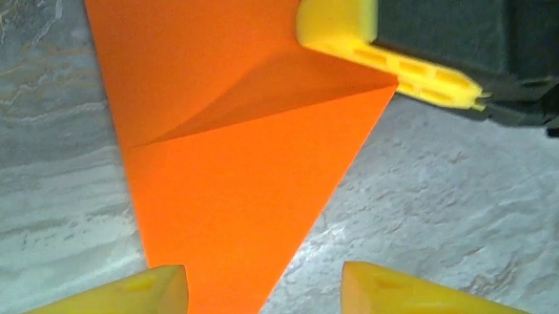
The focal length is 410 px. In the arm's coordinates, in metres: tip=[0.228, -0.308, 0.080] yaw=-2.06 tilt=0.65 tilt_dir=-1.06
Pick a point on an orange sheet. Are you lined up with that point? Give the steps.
Orange sheet: pixel (243, 125)
Going straight down, the gripper lands at: (201, 243)
Error right in the image ≈ 0.012 m
Error up in the image ≈ 0.041 m
Image right, in the arm's axes = (cos(yaw), sin(yaw)) = (cos(-2.06), sin(-2.06)) = (-0.470, -0.883)
Image up, in the arm's axes = (-sin(yaw), cos(yaw)) = (0.883, -0.470)
Move = error right × image right + error up × image up = 0.012 × (-0.470, -0.883) + 0.041 × (0.883, -0.470) = (0.031, -0.030) m
Goal = tip + move = (0.228, -0.308) + (0.031, -0.030) = (0.259, -0.338) m
Distance to move = √(0.031² + (-0.030)²) = 0.043 m
Lined up (within 0.02 m)? 0.043 ≥ 0.02, so no
